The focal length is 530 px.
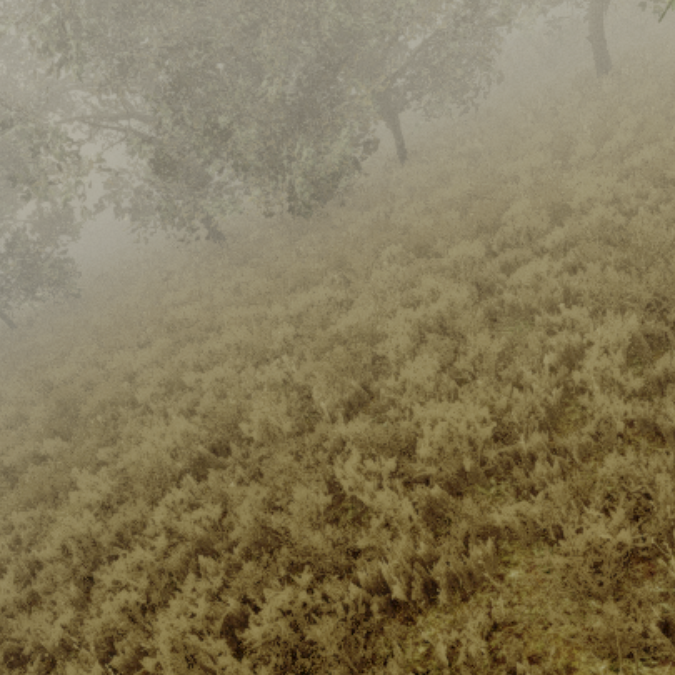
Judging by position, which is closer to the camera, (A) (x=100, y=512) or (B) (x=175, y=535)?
(B) (x=175, y=535)

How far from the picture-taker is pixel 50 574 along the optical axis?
5.57 m

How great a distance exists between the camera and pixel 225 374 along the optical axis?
319 inches

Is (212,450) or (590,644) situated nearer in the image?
(590,644)

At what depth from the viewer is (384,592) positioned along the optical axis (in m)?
3.96

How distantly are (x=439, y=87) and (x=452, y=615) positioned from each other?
708 inches

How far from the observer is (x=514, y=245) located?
27.7 feet

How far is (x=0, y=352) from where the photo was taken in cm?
1952

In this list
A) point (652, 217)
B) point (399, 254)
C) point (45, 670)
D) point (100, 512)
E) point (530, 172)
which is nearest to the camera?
point (45, 670)

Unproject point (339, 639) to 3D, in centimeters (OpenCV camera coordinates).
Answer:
(0, 194, 334)

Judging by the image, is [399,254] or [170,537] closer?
[170,537]

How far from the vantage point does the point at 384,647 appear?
3.66m

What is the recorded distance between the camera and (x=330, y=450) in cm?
568

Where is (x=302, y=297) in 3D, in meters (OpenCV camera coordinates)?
(-0.65, -0.70, 9.55)

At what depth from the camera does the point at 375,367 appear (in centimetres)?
710

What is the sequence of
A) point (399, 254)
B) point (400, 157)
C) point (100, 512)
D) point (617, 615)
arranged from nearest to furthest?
1. point (617, 615)
2. point (100, 512)
3. point (399, 254)
4. point (400, 157)

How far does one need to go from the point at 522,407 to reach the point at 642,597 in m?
1.80

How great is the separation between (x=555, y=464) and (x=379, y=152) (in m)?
21.4

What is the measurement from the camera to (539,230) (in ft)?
26.6

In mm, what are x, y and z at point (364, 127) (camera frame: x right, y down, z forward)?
(701, -5836, 15207)

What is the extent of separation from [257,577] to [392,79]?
1505 cm

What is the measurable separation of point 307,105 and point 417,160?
4.68m

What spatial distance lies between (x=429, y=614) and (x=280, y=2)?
13763 mm
